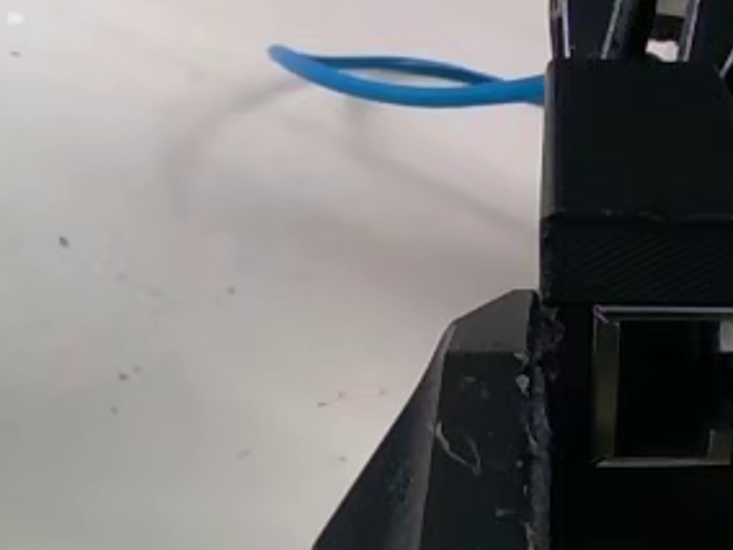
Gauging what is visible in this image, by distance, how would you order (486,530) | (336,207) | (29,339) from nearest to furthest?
(486,530), (29,339), (336,207)

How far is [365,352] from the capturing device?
0.277 m

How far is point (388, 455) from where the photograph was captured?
0.248 ft

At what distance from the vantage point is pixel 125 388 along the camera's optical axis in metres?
0.247

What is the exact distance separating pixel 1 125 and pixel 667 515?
0.261 m

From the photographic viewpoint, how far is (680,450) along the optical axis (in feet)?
0.264

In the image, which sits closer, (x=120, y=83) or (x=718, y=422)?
(x=718, y=422)

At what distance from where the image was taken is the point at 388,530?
6.9cm

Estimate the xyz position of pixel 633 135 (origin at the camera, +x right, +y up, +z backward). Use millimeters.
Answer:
(25, 13, -93)

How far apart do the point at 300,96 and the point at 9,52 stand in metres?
0.091

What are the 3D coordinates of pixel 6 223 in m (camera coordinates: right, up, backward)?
(-0.089, 0.013, -0.276)

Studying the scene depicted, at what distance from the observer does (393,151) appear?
1.157 feet

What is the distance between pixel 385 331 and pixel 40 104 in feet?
0.402

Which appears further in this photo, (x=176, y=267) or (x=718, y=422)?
(x=176, y=267)

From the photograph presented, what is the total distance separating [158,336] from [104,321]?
0.043ft

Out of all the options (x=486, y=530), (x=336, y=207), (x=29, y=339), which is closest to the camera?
(x=486, y=530)

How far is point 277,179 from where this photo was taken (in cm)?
32.1

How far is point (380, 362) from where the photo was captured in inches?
10.88

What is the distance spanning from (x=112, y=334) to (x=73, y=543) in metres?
0.057

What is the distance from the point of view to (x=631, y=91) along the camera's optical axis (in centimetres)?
10.2

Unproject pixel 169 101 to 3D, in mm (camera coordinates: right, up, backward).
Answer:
(-61, 55, -334)

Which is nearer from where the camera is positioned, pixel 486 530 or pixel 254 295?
pixel 486 530
